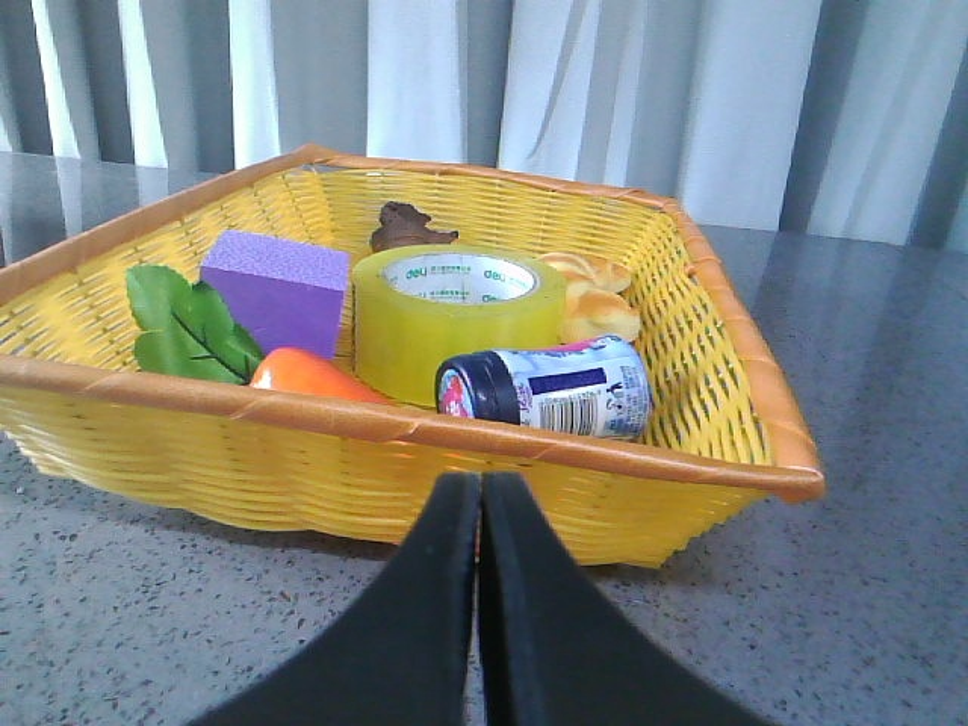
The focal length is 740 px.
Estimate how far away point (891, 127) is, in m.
0.686
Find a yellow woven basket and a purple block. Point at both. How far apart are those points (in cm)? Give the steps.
Yellow woven basket: at (713, 339), depth: about 32.9 cm
Purple block: at (282, 285), depth: about 31.9 cm
Offset across the image: about 18.9 cm
Depth offset = 32.9 - 31.9 = 1.0 cm
Straight-line distance = sqrt(offset across the image^2 + depth offset^2) = sqrt(18.9^2 + 1.0^2) = 18.9 cm
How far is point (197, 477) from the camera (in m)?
0.244
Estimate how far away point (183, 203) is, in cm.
39.6
